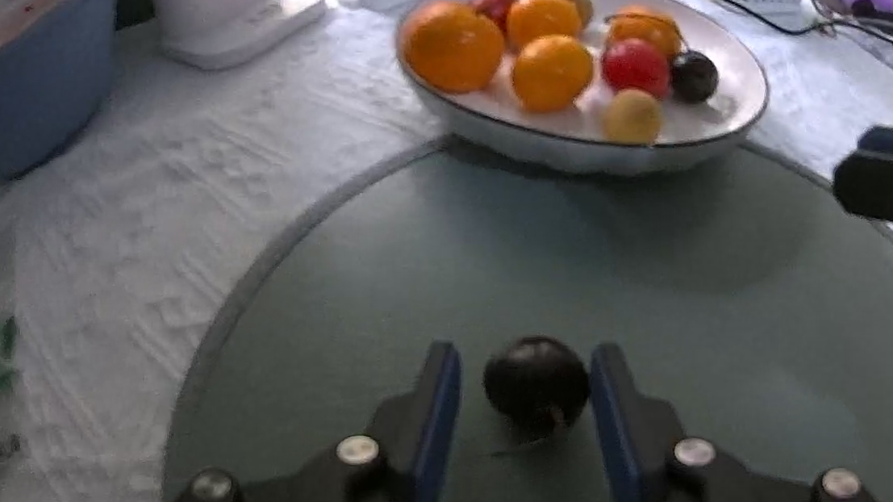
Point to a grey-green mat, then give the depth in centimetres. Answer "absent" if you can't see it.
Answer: (686,281), 17 cm
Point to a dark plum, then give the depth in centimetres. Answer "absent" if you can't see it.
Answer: (537,386), 11 cm
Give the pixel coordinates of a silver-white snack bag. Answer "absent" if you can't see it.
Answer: absent
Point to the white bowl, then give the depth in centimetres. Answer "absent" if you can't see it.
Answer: (759,95), 20 cm
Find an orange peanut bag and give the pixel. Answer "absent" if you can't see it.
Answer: absent
